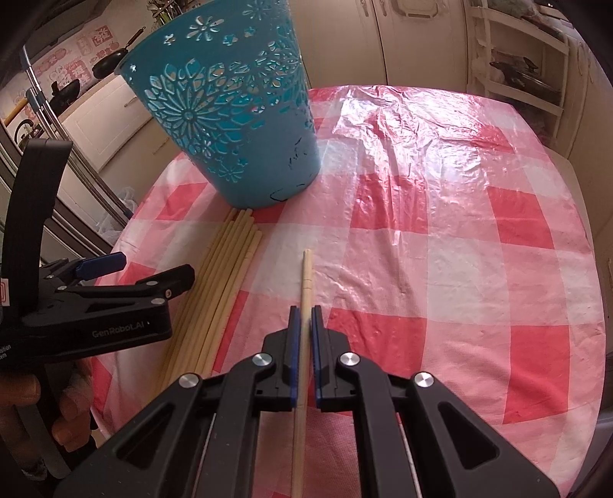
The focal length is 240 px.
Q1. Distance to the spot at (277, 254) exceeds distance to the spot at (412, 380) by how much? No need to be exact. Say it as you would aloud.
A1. ten centimetres

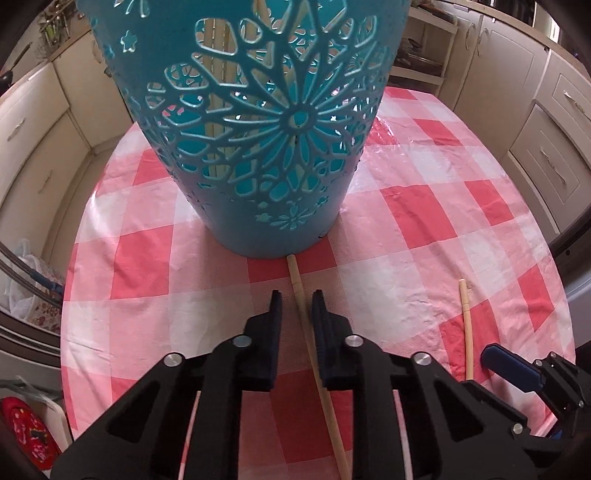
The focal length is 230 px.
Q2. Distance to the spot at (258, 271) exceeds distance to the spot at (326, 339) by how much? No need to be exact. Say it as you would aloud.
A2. six centimetres

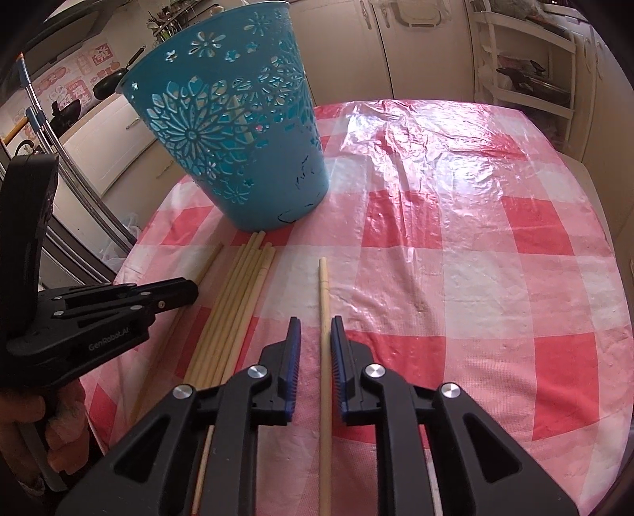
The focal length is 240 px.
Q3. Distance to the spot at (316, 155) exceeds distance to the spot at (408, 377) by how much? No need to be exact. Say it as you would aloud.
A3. seven centimetres

